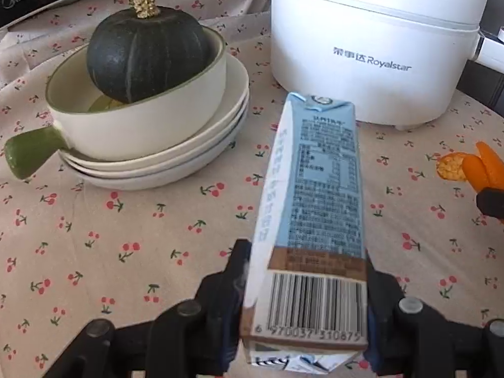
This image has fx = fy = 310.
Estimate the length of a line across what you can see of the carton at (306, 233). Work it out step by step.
True size: about 3.4 cm
Opposite edges: (256, 226), (363, 241)
Size in the image = sqrt((363 - 256)^2 + (241 - 226)^2) = 108 px
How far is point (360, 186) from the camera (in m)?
0.113
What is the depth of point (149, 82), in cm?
18.6
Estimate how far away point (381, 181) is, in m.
0.240
